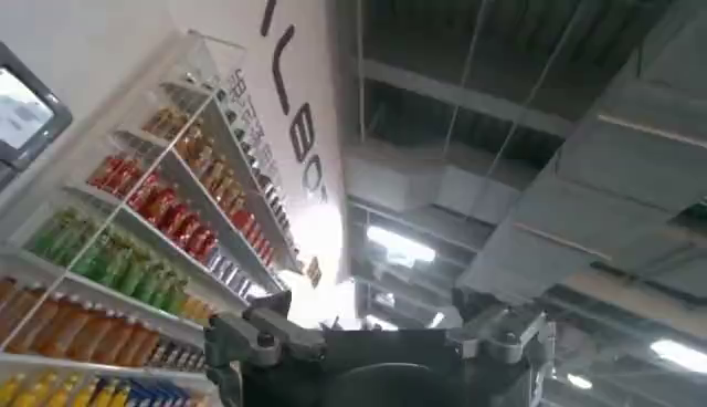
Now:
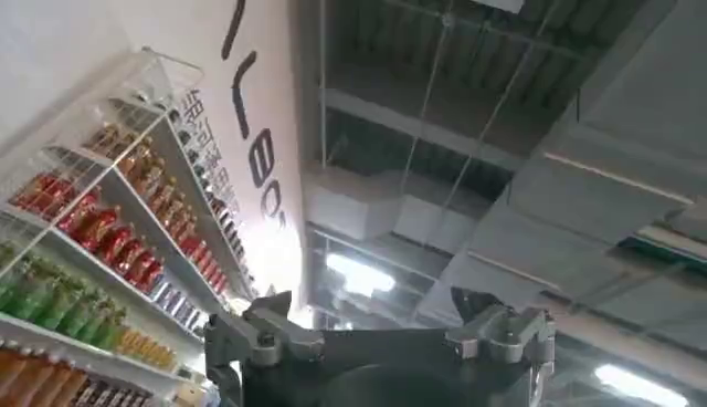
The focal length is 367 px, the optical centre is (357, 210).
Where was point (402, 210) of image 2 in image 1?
[443, 182]
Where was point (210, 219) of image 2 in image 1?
[257, 195]
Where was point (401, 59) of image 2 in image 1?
[441, 23]
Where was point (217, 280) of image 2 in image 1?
[265, 252]
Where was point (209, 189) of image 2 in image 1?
[255, 165]
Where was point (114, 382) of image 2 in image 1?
[181, 343]
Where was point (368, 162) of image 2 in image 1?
[408, 133]
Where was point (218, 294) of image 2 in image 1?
[266, 266]
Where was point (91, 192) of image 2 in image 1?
[153, 172]
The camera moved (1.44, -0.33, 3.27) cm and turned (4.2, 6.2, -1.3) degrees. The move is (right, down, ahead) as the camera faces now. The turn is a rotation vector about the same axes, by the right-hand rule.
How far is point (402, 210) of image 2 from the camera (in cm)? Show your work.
Same point in image 1: (443, 182)
Lens distortion: small
Without the rotation = (443, 182) rotated by (-4.2, -6.2, 1.3) degrees = (402, 211)
Parallax in y = 211 − 210 = 1 px, too small to triangulate
Depth ≈ 506.8 cm
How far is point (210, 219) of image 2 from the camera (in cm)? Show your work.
Same point in image 1: (257, 195)
Lens distortion: small
Without the rotation = (257, 195) rotated by (-4.2, -6.2, 1.3) degrees = (213, 219)
Parallax in x = 213 − 210 = 3 px, too small to triangulate
Depth ≈ 254.2 cm
